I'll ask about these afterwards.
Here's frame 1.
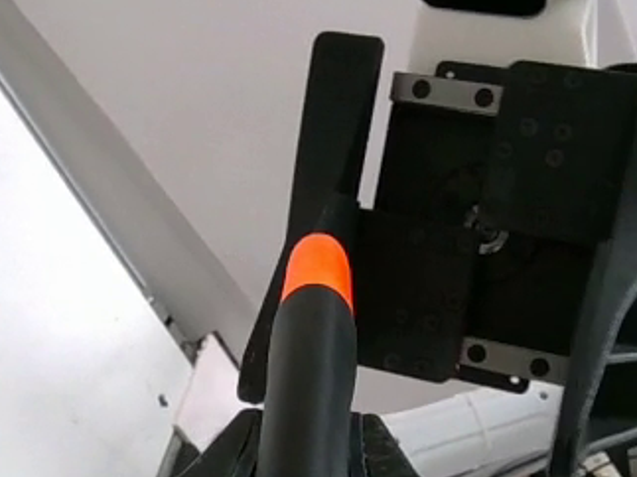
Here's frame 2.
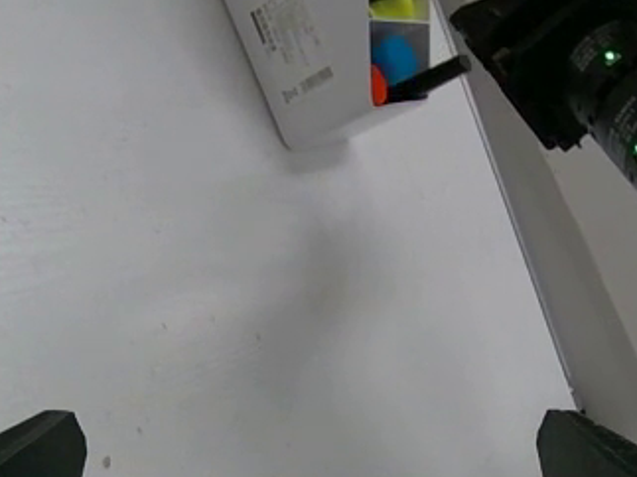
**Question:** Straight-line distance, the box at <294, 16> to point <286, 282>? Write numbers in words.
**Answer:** Seventeen centimetres

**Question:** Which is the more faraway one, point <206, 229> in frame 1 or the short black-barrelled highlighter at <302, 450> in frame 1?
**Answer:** Point <206, 229> in frame 1

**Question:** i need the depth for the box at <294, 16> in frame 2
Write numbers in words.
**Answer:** Fifty centimetres

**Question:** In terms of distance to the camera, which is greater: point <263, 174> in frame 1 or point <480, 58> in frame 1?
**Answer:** Point <263, 174> in frame 1

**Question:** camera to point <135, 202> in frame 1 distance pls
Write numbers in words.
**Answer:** Eighty-one centimetres

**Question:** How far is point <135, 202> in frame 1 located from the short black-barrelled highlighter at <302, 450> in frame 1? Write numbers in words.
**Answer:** Seventy-three centimetres

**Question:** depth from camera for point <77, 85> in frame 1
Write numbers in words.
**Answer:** Seventy-eight centimetres

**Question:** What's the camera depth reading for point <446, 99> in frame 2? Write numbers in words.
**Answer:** Seventy-eight centimetres

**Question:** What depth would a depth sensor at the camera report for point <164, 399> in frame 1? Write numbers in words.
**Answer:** Sixty-eight centimetres

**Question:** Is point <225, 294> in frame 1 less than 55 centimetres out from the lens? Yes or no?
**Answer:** No

